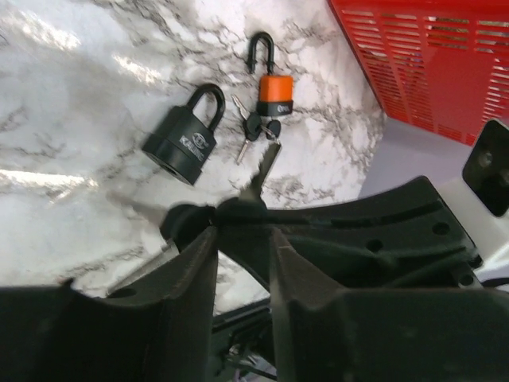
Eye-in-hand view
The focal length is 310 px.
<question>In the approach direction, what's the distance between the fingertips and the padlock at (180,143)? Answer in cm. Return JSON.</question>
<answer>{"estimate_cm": 11.3}</answer>
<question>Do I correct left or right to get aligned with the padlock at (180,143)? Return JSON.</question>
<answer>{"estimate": "left"}</answer>
